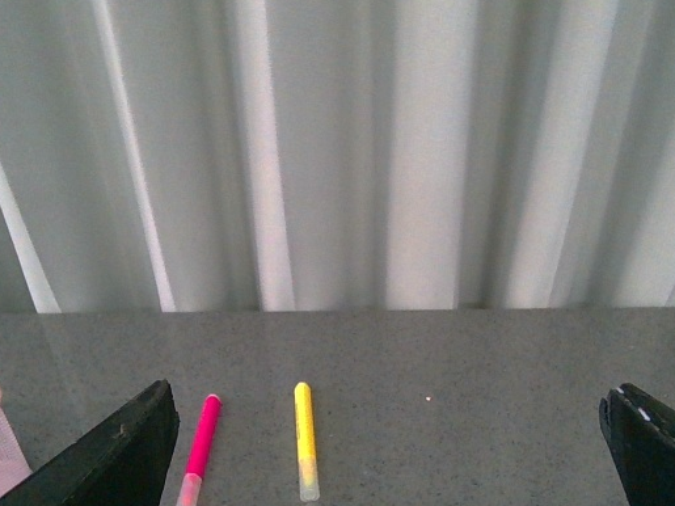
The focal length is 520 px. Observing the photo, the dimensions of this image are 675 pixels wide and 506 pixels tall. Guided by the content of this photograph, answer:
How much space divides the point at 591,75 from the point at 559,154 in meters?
0.083

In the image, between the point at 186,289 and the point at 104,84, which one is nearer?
the point at 104,84

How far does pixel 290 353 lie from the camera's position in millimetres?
588

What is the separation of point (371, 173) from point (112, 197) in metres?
0.317

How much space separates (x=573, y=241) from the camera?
63.2 centimetres

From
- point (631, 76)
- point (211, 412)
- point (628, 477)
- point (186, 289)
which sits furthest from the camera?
point (186, 289)

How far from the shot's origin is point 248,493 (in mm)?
414

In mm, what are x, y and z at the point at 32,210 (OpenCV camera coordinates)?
(-355, -49, 607)

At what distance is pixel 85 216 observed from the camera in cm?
64.5

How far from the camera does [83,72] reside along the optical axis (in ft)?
1.866

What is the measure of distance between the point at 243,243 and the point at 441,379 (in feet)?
0.981

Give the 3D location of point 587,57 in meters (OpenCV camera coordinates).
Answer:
(0.247, -0.193, 0.521)

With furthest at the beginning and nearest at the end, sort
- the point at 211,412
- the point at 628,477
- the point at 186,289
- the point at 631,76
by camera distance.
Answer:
the point at 186,289
the point at 631,76
the point at 211,412
the point at 628,477

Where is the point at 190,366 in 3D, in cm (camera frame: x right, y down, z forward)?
(-16.2, 12.5, 56.9)

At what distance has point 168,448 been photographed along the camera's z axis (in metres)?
0.095

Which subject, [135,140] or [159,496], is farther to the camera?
[135,140]

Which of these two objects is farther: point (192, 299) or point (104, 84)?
point (192, 299)

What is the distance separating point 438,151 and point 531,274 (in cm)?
20.6

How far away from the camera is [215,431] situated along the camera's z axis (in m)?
0.477

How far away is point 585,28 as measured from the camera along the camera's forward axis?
51.1 centimetres

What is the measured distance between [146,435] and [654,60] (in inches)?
25.50

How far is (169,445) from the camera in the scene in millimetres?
96

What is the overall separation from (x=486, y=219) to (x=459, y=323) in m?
0.133
